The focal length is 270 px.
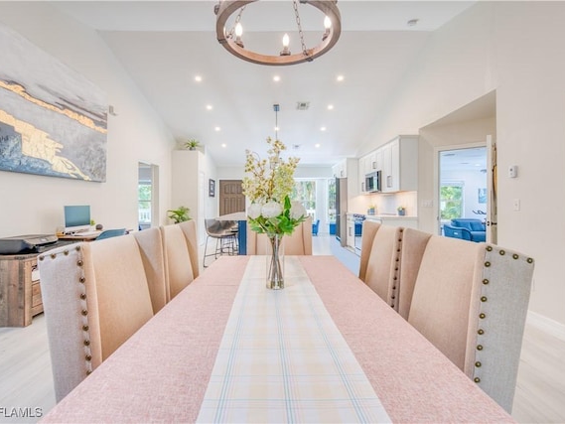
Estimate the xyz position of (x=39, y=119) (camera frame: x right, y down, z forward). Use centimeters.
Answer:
(-260, -99, 299)

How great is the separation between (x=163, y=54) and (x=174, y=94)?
101 centimetres

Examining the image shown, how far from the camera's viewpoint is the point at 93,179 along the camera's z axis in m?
3.90

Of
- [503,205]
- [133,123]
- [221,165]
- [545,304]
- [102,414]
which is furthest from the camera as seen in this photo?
[221,165]

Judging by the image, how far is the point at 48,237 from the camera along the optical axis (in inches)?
111

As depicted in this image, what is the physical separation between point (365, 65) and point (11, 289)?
5.35m

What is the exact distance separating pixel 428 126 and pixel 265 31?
111 inches

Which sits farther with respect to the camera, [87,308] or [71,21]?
[71,21]

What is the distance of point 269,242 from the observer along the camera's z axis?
4.65 ft

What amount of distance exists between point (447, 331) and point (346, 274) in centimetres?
66

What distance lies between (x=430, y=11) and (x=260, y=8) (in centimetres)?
203

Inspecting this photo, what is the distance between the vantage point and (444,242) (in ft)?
3.84

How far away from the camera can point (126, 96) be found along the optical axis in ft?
15.6

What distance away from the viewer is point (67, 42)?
3.47 metres

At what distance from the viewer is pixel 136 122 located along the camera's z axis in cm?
513

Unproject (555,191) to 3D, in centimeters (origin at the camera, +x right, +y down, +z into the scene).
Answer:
(235, -18, 226)

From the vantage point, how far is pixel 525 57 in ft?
8.13

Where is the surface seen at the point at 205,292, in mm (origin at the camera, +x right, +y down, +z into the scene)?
(-375, 393, 1339)

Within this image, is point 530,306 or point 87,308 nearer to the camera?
point 87,308

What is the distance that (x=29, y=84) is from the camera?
289 cm

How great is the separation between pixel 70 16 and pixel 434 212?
579 centimetres

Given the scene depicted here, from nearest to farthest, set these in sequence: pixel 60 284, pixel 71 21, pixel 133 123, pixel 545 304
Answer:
pixel 60 284 → pixel 545 304 → pixel 71 21 → pixel 133 123

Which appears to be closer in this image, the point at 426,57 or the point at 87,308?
the point at 87,308
